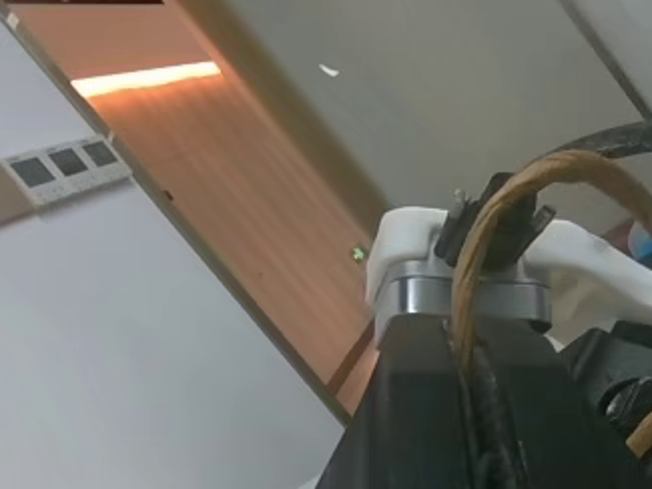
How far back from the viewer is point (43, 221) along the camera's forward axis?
3.631 ft

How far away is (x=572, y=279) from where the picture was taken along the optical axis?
0.640ft

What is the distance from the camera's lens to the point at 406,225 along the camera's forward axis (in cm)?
16.1

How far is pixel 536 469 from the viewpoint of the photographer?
6.2 cm

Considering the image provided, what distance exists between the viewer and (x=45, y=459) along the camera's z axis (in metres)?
0.891

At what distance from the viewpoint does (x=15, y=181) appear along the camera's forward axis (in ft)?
3.645

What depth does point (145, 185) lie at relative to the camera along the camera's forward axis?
53.12 inches
